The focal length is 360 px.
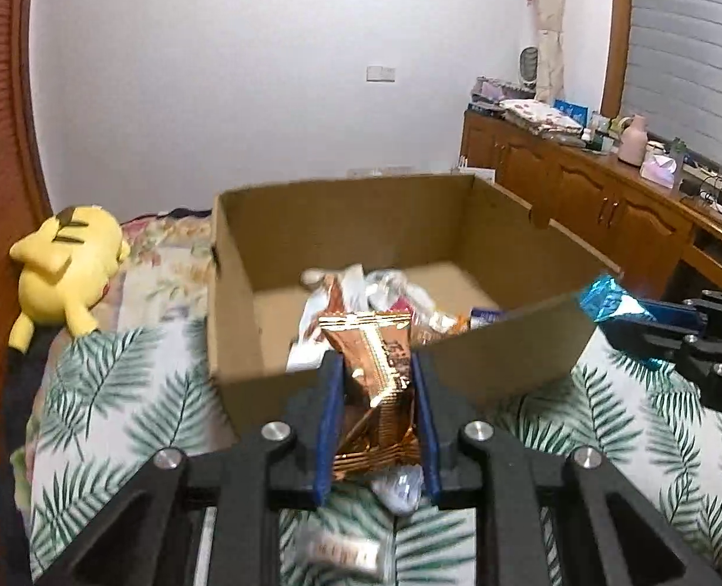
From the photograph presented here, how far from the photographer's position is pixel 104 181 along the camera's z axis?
60.59 inches

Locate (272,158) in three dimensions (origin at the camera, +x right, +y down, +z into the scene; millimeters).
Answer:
(-495, -737, 1858)

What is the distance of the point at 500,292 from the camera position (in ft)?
1.315

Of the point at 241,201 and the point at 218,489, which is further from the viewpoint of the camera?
the point at 241,201

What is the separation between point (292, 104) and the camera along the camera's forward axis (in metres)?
1.708

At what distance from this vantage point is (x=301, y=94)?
168.9cm

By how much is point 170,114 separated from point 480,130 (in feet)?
5.843

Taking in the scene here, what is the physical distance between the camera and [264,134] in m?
1.756

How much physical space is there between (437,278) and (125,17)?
189.9 cm

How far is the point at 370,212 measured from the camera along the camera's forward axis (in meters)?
0.401

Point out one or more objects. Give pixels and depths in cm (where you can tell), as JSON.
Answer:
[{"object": "white packet", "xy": [342, 549], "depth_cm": 18.3}, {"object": "gold foil packet", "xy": [377, 379], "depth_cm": 11.6}, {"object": "silver packet", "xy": [400, 487], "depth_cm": 21.9}, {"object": "yellow plush toy", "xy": [66, 267]}, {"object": "cloth", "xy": [118, 408], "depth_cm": 26.1}, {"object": "open cardboard box", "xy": [242, 290]}]

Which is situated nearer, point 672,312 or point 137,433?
point 672,312

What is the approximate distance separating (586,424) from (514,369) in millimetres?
110

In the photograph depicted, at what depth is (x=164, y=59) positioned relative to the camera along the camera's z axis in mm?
1298

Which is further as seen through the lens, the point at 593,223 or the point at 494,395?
the point at 593,223

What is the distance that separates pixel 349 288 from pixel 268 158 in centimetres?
170.6

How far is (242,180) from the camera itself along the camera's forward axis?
1866mm

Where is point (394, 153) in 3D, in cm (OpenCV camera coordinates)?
(20.1, -85.4, 209.4)
